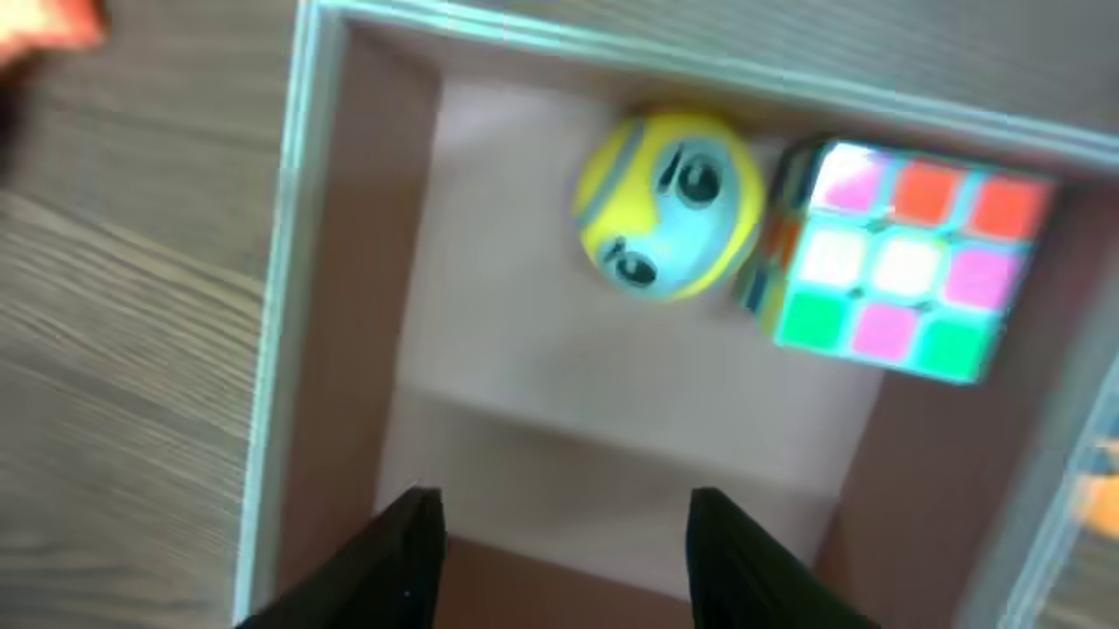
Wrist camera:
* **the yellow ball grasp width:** 52 millimeters
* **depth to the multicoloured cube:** 152 millimeters
